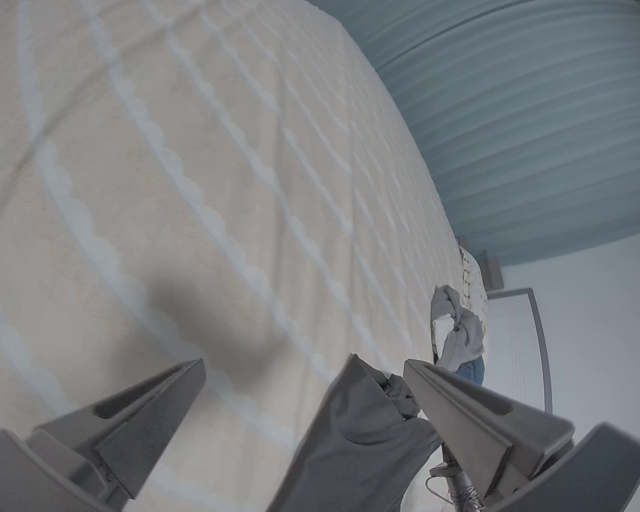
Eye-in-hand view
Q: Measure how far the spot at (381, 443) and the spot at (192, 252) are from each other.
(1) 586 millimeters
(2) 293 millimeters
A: 2
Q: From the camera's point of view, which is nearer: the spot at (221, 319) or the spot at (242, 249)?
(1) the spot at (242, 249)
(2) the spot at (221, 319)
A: 2
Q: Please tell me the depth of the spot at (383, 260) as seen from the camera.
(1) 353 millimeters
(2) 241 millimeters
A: 1
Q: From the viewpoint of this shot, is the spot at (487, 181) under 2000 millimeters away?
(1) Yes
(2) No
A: 1
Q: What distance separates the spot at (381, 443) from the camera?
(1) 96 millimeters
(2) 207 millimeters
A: 2
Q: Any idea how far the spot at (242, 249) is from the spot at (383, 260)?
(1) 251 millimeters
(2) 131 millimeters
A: 1
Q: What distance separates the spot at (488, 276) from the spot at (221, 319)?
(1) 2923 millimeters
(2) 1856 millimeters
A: 2
